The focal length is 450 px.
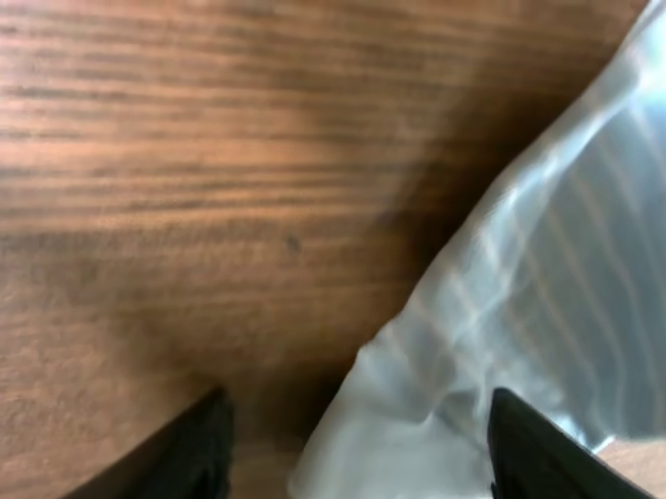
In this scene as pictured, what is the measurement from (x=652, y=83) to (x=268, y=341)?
0.103 metres

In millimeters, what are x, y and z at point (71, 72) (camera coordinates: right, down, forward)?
(-38, -26, 69)

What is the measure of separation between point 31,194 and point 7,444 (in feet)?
0.162

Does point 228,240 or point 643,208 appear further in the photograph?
point 643,208

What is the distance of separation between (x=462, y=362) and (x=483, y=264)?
2.5cm

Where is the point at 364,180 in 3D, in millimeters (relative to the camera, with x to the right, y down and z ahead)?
(6, -13, 88)

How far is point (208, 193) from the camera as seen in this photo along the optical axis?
0.081m

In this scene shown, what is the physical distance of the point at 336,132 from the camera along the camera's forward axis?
0.083m

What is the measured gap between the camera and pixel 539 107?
0.305 ft

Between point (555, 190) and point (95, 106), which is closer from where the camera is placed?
point (95, 106)

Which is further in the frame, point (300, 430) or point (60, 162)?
point (300, 430)

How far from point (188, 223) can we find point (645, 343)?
104 mm

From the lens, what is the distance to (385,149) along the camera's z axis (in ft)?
0.285

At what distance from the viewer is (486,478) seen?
110 mm

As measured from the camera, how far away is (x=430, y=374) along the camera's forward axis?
10.5 centimetres

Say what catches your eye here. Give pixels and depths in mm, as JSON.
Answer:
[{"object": "striped hem", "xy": [378, 444], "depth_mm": 101}]

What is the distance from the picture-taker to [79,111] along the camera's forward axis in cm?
7.1

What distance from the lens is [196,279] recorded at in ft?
0.282
